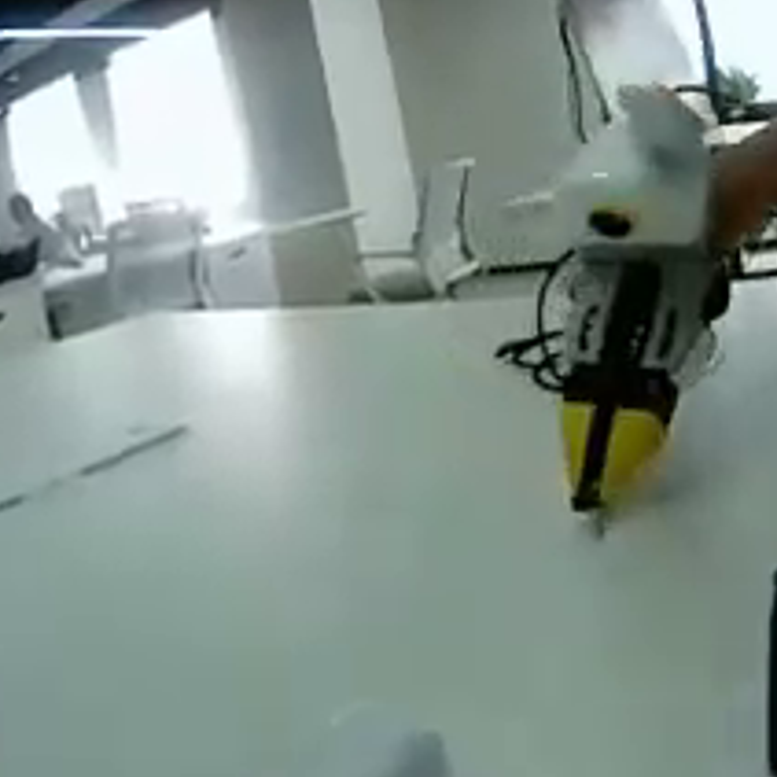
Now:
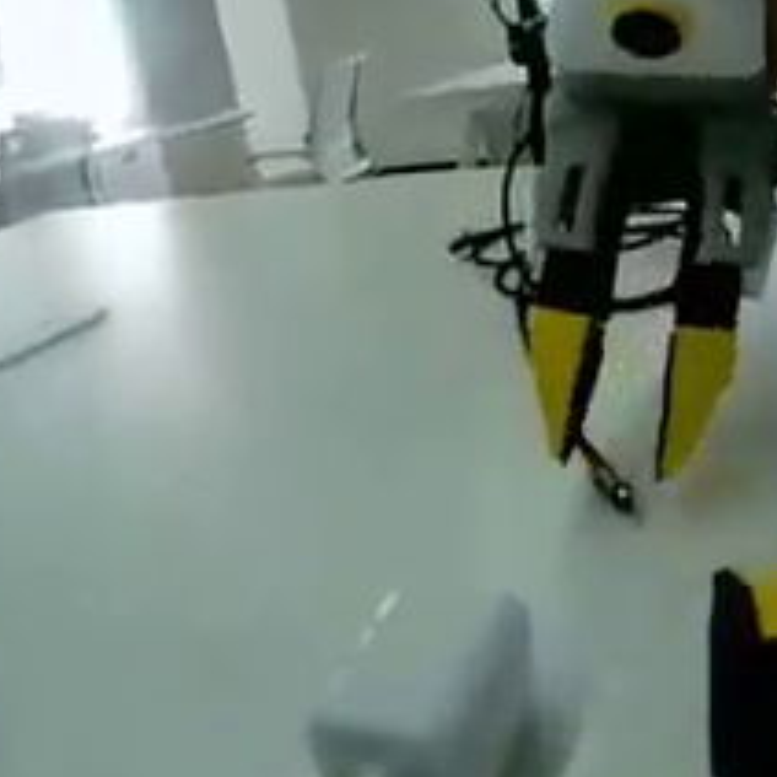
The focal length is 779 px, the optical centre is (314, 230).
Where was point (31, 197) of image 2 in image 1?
[138, 289]
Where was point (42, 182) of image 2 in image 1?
[149, 274]
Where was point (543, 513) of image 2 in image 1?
[514, 654]
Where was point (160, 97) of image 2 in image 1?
[272, 192]
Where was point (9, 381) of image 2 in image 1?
[90, 486]
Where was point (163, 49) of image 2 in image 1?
[277, 145]
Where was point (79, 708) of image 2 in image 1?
[101, 774]
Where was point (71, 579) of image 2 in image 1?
[115, 671]
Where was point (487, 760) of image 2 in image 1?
out of view
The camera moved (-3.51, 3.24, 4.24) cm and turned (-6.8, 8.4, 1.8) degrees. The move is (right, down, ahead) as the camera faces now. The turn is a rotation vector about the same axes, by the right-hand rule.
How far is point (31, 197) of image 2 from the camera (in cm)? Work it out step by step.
Match in image 1: (138, 289)
Lens distortion: too large to triangulate
Estimated depth ≈ 272.4 cm
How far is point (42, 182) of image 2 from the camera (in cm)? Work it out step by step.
Match in image 1: (149, 274)
Lens distortion: too large to triangulate
Estimated depth ≈ 275.5 cm
